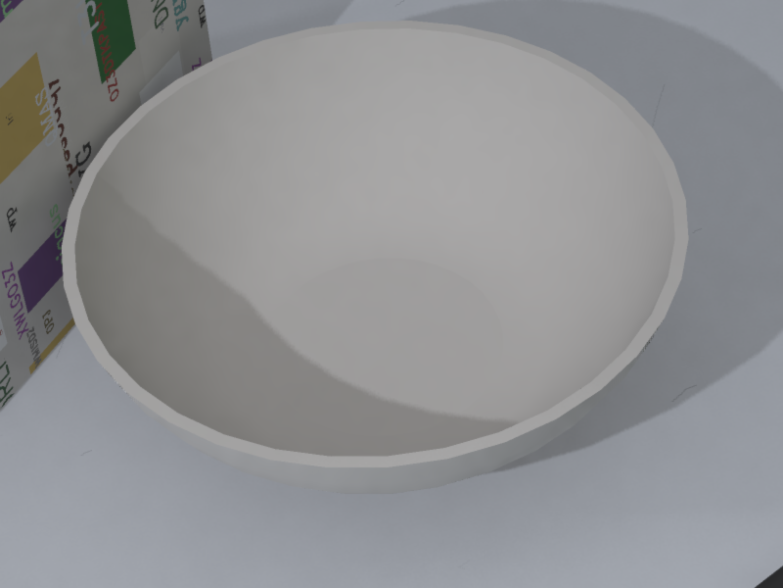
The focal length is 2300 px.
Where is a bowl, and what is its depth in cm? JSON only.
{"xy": [375, 253], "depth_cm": 57.5}
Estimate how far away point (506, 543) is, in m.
0.516
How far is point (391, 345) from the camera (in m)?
0.553
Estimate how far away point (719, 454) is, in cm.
53.0
